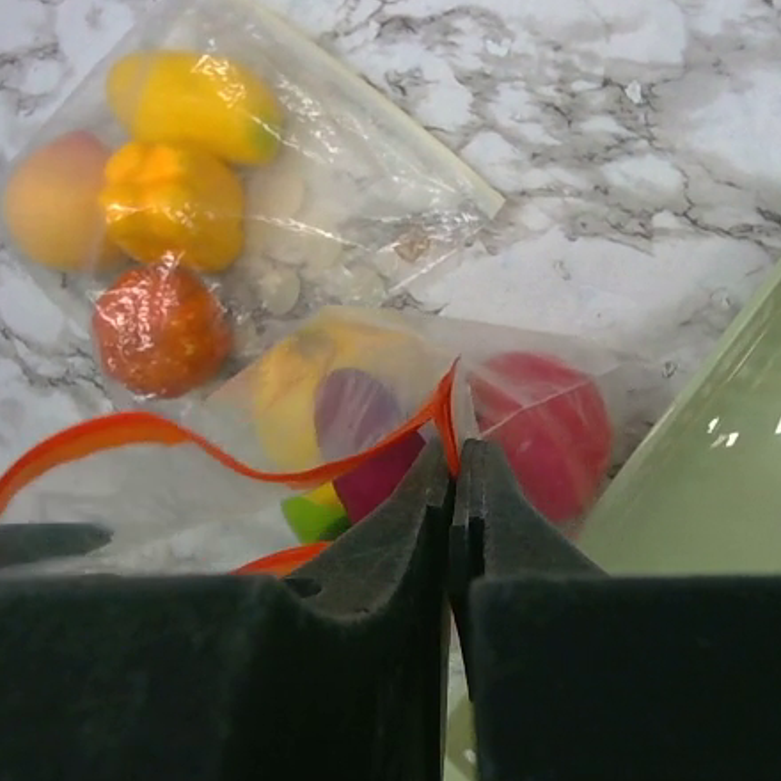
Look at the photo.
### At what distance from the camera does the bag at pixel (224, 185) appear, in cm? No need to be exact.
41 centimeters

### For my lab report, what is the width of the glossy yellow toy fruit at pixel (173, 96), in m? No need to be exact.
0.05 meters

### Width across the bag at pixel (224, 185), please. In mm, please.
219 millimeters

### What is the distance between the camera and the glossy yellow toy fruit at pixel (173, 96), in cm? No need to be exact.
40 centimeters

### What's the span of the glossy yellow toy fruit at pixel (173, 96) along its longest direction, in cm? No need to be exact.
11 centimeters

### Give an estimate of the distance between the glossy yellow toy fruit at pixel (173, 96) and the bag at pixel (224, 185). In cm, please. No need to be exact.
6 centimeters

